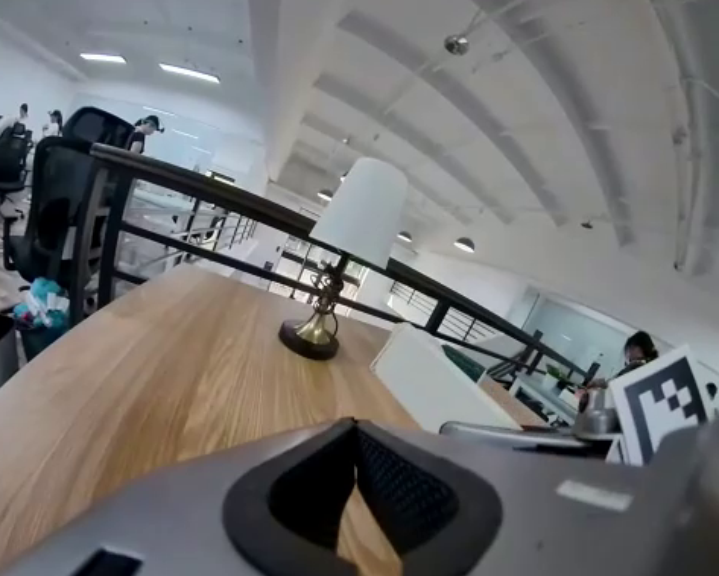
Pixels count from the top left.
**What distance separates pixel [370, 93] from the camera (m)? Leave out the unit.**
3.193

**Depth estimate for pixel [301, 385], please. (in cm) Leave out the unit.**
33.0

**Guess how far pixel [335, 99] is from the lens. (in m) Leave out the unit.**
3.494

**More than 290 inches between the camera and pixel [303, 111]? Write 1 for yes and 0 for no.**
0

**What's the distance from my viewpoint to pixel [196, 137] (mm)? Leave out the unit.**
3718

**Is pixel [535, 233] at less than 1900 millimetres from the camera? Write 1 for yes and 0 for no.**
0

